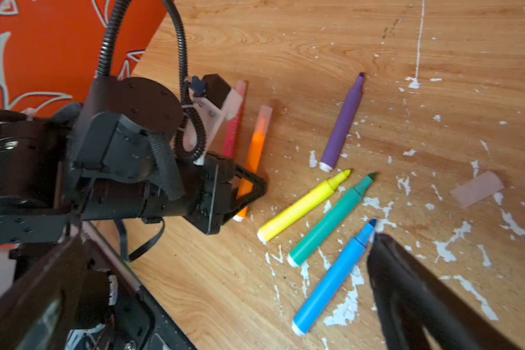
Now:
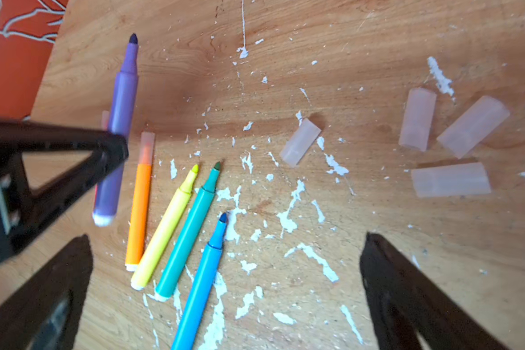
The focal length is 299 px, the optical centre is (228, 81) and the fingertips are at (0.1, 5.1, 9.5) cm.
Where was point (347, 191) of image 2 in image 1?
[522, 251]
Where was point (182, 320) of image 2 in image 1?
[313, 291]
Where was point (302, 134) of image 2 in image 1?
[482, 184]
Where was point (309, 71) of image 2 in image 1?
[495, 129]
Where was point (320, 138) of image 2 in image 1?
[498, 194]
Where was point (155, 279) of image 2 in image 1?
[282, 245]
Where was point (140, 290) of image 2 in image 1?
[263, 248]
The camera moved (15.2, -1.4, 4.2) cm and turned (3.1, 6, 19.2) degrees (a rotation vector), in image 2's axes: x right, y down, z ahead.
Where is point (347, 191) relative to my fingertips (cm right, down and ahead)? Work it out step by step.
In image 1: (522, 251)
Lens distortion: small
Without the rotation = (522, 251) rotated by (-3.1, -6, -19.2) degrees = (509, 160)
Disparity in x = 509 − 347 = 162 px
Pixels from centre = 509 − 228 = 281 px
Depth = (focal length × move right − pixels from centre × move ahead) / disparity = (299 × 15.2 − 281 × 4.2) / 162 = (4544.8 − 1180.2) / 162 = 3364.6 / 162 = 20.8 cm
Right of the camera ≈ 8.2 cm
Down from the camera ≈ 7.1 cm
From the fingertips = (right, down, depth) − fingertips = (8.2, 7.1, 20.8) − (0.1, 5.1, 9.5) = (8.1, 2.0, 11.3) cm
Would the fingertips close on that exact spot? no
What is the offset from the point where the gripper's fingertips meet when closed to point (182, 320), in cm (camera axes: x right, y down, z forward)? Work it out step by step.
In image 1: (313, 291)
Lens distortion: small
Without the rotation = (313, 291) rotated by (-3.1, -6, -19.2) degrees = (349, 272)
Disparity in x = 349 − 182 = 167 px
Pixels from centre = 349 − 228 = 121 px
Depth = (focal length × move right − pixels from centre × move ahead) / disparity = (299 × 15.2 − 121 × 4.2) / 167 = (4544.8 − 508.2) / 167 = 4036.6 / 167 = 24.2 cm
Right of the camera ≈ -3.7 cm
Down from the camera ≈ 18.1 cm
From the fingertips = (right, down, depth) − fingertips = (-3.7, 18.1, 24.2) − (0.1, 5.1, 9.5) = (-3.8, 13.0, 14.7) cm
Would the fingertips close on that exact spot? no
